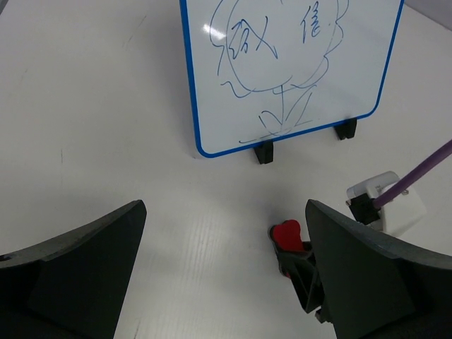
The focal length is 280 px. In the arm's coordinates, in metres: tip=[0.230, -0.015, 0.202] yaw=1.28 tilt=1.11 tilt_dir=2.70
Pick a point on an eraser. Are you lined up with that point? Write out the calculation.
Eraser: pixel (286, 234)
Going straight down, the gripper lands at: (179, 220)
Offset right in the picture ≈ 0.130 m
Offset up in the picture ≈ -0.017 m
Picture right, in the arm's axes = (cos(yaw), sin(yaw)) = (cos(1.28), sin(1.28)) = (0.287, 0.958)
Picture up, in the arm's axes = (-sin(yaw), cos(yaw)) = (-0.958, 0.287)
Move = offset right × picture right + offset up × picture up = 0.130 × (0.287, 0.958) + (-0.017) × (-0.958, 0.287) = (0.054, 0.120) m
Target = tip + move = (0.230, -0.015) + (0.054, 0.120) = (0.284, 0.105) m
Distance to move = √(0.054² + 0.120²) = 0.132 m
Lined up (within 0.02 m)? 0.132 ≥ 0.02, so no
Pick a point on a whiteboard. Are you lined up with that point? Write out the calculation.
Whiteboard: pixel (289, 63)
Going straight down, the gripper lands at: (179, 220)
Offset right in the picture ≈ 0.113 m
Offset up in the picture ≈ 0.180 m
Picture right, in the arm's axes = (cos(yaw), sin(yaw)) = (cos(1.28), sin(1.28)) = (0.287, 0.958)
Picture up, in the arm's axes = (-sin(yaw), cos(yaw)) = (-0.958, 0.287)
Move = offset right × picture right + offset up × picture up = 0.113 × (0.287, 0.958) + 0.180 × (-0.958, 0.287) = (-0.140, 0.160) m
Target = tip + move = (0.230, -0.015) + (-0.140, 0.160) = (0.090, 0.145) m
Distance to move = √((-0.140)² + 0.160²) = 0.213 m
Lined up (within 0.02 m)? 0.213 ≥ 0.02, so no
